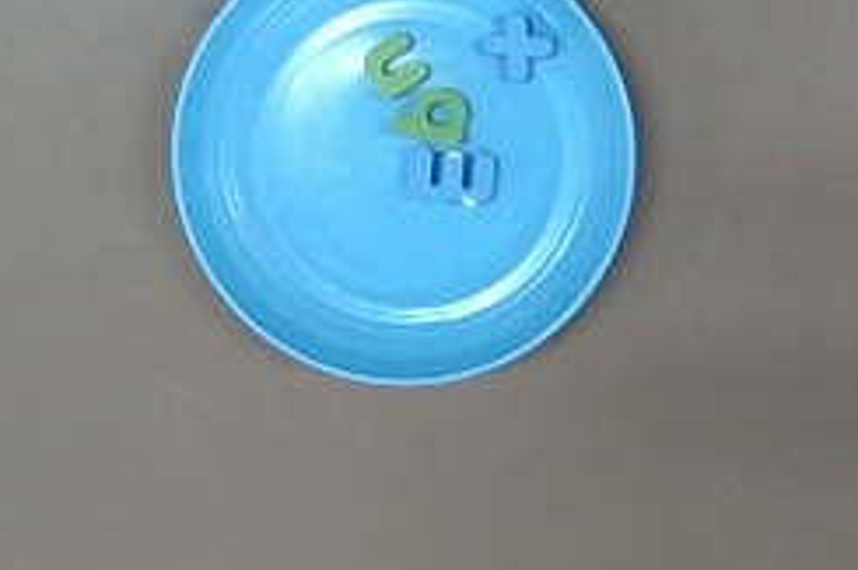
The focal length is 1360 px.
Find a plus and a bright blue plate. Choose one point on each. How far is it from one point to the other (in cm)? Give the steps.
Plus: at (516, 47), depth ≈ 59.4 cm
Bright blue plate: at (400, 134), depth ≈ 60.2 cm
Gap in the image plane ≈ 6.3 cm
Depth gap = 60.2 - 59.4 = 0.8 cm
Distance = √(gap in the image plane² + depth gap²) = √(6.3² + 0.8²) = 6.4 cm
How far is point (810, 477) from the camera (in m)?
0.626
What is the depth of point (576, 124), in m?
0.596
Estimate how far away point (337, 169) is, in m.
0.605
